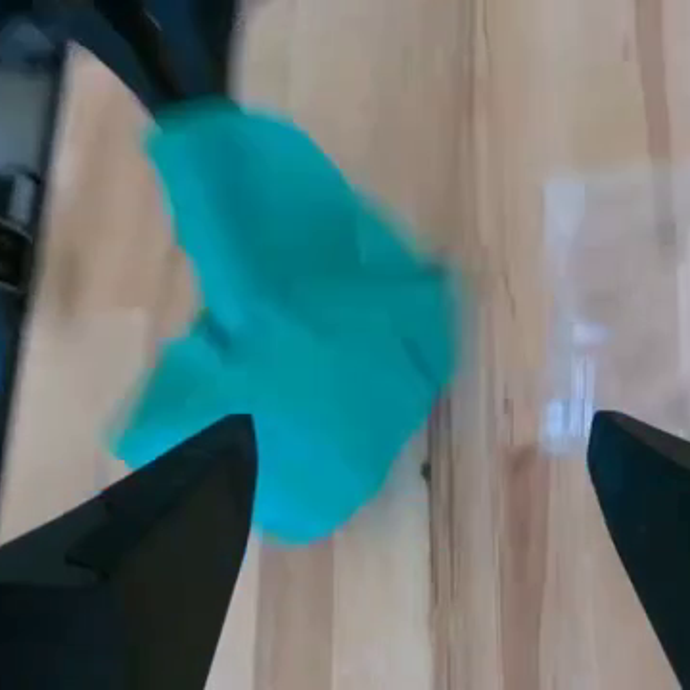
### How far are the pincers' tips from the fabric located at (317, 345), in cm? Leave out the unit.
16.2

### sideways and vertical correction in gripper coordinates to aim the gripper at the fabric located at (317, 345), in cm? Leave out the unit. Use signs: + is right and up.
[-3.3, -4.0]

